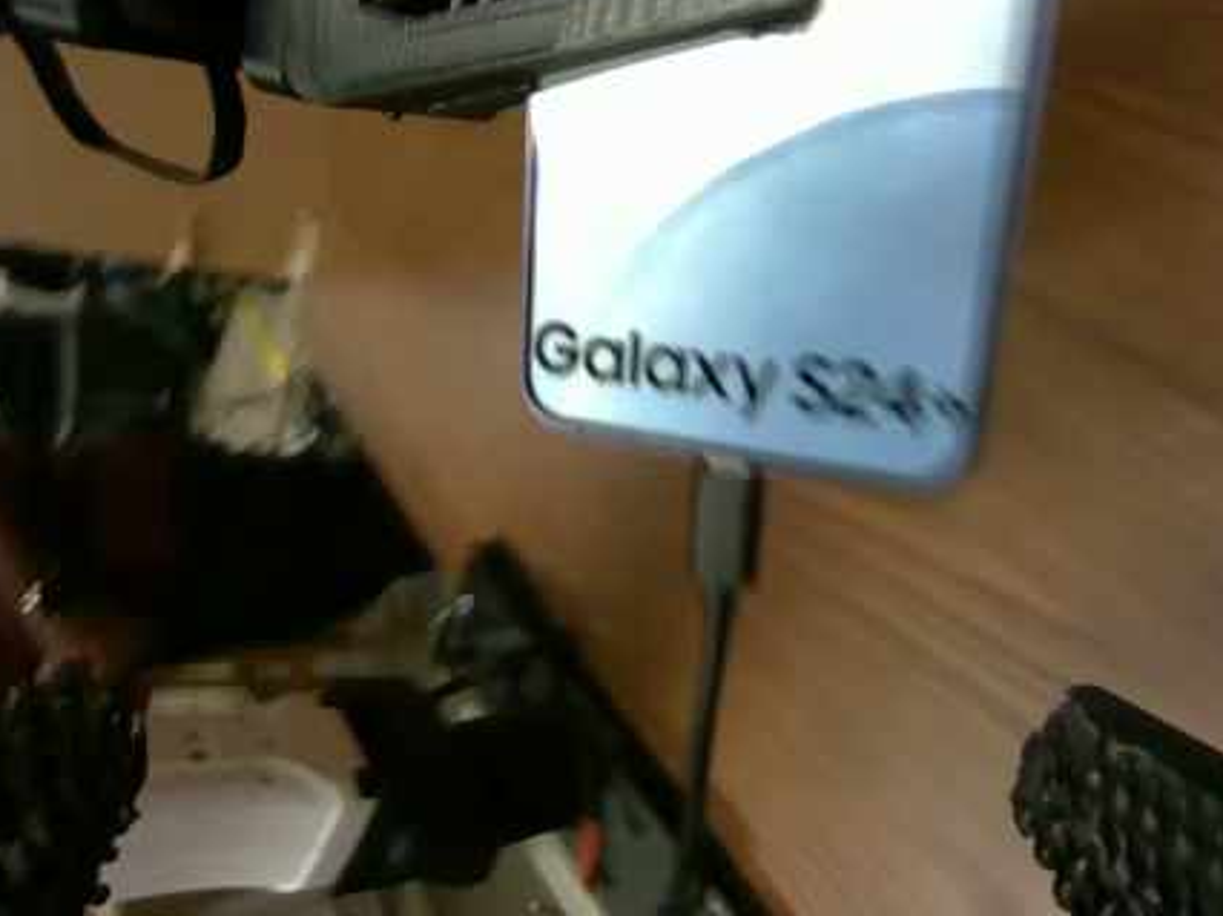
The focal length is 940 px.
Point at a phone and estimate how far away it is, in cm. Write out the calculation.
Pixel: (779, 173)
Edge pixels: (528, 113), (1025, 191)
Apparent size = √((1025 - 528)² + (191 - 113)²) = 503 px
Actual size ≈ 7.3 cm
Distance from the camera = focal length × actual size / apparent size = 940 × 7.3 / 503 = 13.6 cm
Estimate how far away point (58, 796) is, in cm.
8.0
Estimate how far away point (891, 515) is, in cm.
38.4
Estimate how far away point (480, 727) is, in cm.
44.1
